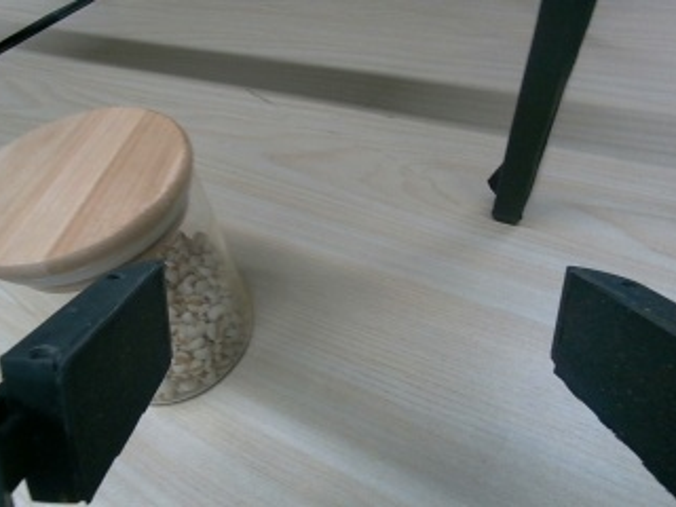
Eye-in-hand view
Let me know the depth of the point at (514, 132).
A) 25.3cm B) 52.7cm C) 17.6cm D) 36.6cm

C

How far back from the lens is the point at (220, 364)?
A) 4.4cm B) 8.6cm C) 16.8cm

C

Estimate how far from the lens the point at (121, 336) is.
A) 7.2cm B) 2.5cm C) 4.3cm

A

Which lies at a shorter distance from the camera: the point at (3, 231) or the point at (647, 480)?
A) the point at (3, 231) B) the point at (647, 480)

A

